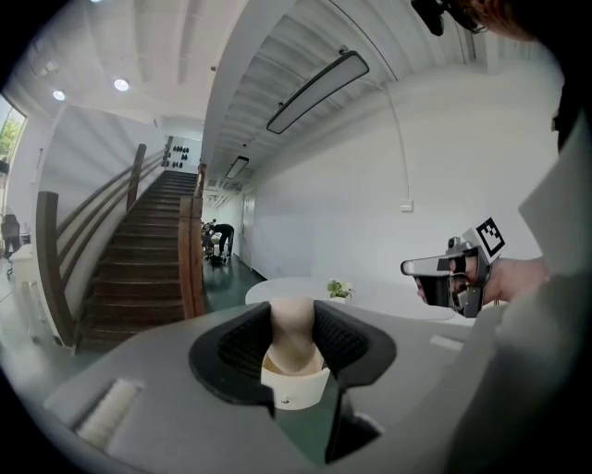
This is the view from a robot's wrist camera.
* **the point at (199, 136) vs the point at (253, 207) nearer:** The point at (253, 207).
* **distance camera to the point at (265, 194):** 9.2 ft.
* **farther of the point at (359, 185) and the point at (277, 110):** The point at (277, 110).
